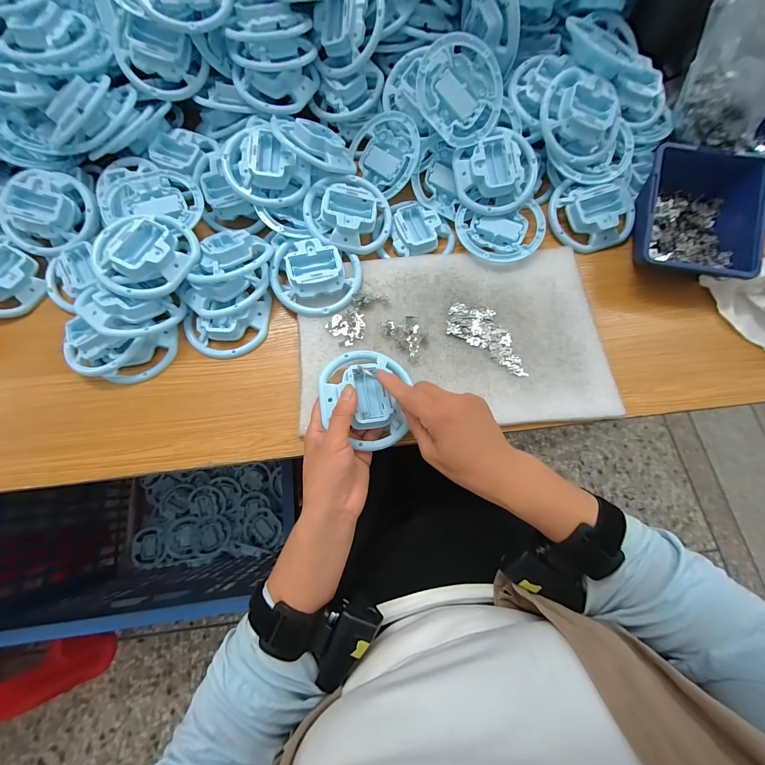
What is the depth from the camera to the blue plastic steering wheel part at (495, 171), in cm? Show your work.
Edges: (496, 128), (495, 216)
True size parallel to the image plane ≈ 10.8 cm
Size in the image = √((496 - 495)² + (216 - 128)²) = 88 px
Focal length ≈ 330 px
Depth = focal length × true size / size in the image = 330 × 10.8 / 88 = 40.5 cm
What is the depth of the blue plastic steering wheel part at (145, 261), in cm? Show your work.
Edges: (91, 255), (200, 255)
True size parallel to the image plane ≈ 11.9 cm
Size in the image = 200 - 91 = 109 px
Depth = focal length × true size / size in the image = 330 × 11.9 / 109 = 36.0 cm
